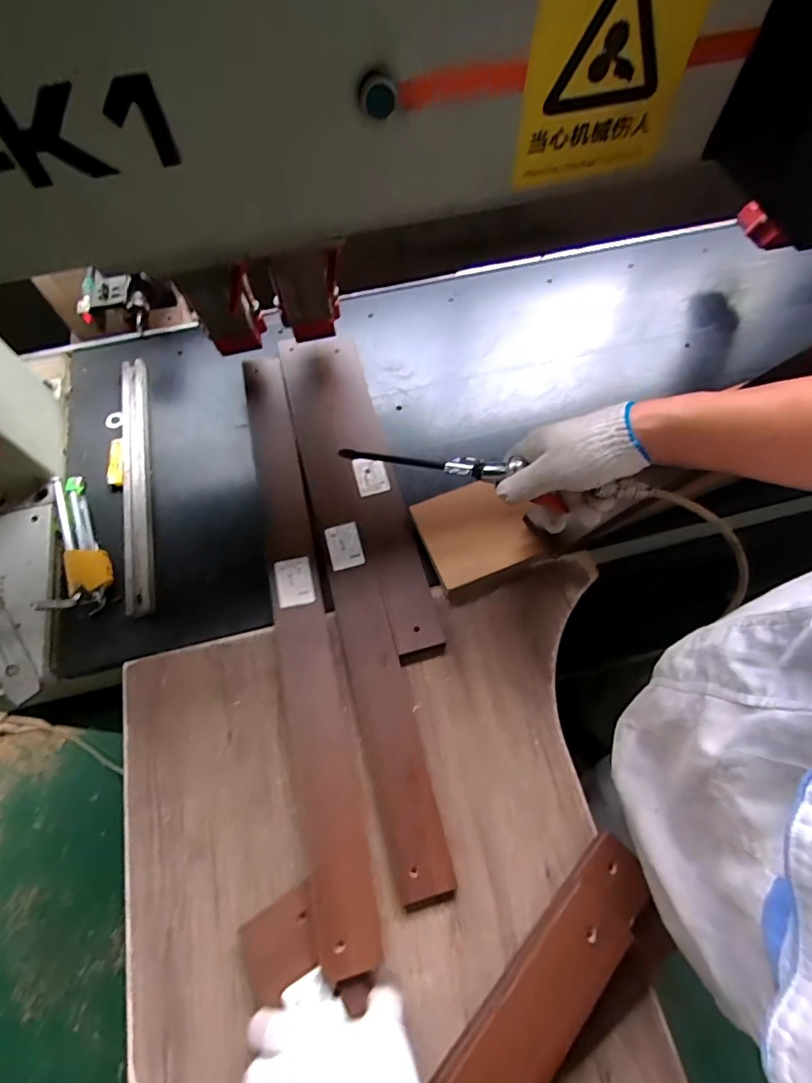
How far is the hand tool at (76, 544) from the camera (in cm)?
62.6
